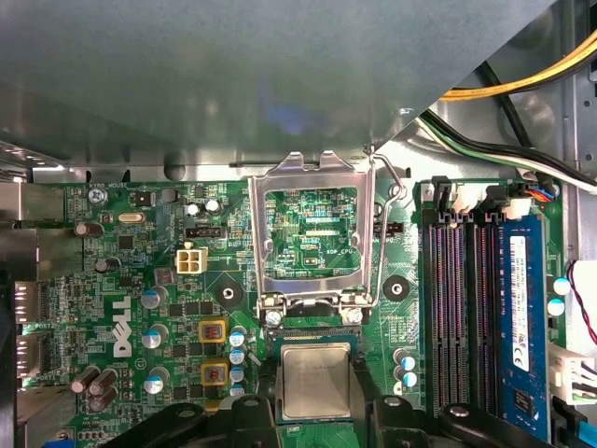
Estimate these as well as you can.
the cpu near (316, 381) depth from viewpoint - 16 cm
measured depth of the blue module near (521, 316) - 15 cm
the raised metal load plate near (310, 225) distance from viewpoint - 17 cm
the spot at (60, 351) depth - 16 cm
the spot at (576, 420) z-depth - 15 cm
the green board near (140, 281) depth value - 16 cm
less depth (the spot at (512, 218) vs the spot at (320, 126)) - The spot at (320, 126)
